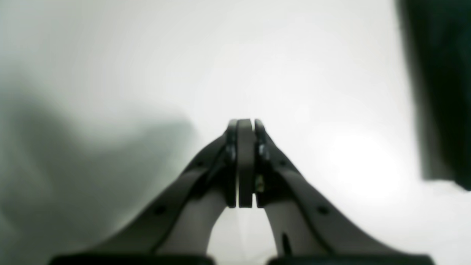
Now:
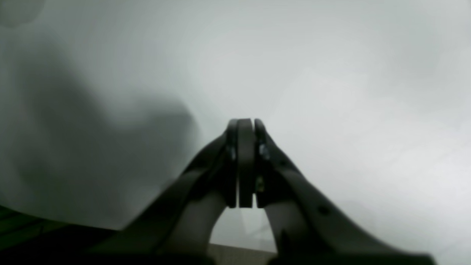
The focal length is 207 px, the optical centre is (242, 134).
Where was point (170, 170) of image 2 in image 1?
[55, 252]
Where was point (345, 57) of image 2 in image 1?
[221, 111]
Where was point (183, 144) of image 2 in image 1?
[67, 220]
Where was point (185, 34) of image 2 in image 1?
[59, 99]
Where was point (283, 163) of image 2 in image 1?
on the gripper
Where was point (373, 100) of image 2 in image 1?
hidden
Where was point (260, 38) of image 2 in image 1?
[137, 98]
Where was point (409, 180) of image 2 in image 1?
hidden
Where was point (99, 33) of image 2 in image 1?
out of view
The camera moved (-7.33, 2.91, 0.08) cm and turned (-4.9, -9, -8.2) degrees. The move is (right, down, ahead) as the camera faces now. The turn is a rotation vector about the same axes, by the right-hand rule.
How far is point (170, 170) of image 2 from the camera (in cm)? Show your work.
Match in image 1: (55, 252)
Lens distortion: small
Without the rotation = (55, 252) rotated by (4.9, 9, 8.2) degrees = (101, 196)
Parallax in x = 101 - 170 = -69 px
Pixels from centre = 101 - 242 = -141 px
Depth = (focal length * move right - pixels from centre * move ahead) / parallax = (207 * (-7.33) - (-141) * 0.08) / (-69) = (-1517.31 - (-11.28)) / (-69) = -1506.03 / (-69) = 21.8 cm
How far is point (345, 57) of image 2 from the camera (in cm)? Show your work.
Match in image 1: (221, 111)
Lens distortion: small
Without the rotation = (221, 111) rotated by (4.9, 9, 8.2) degrees = (258, 92)
Parallax in x = 258 - 345 = -87 px
Pixels from centre = 258 - 242 = 16 px
Depth = (focal length * move right - pixels from centre * move ahead) / parallax = (207 * (-7.33) - 16 * 0.08) / (-87) = (-1517.31 - 1.28) / (-87) = -1518.59 / (-87) = 17.5 cm
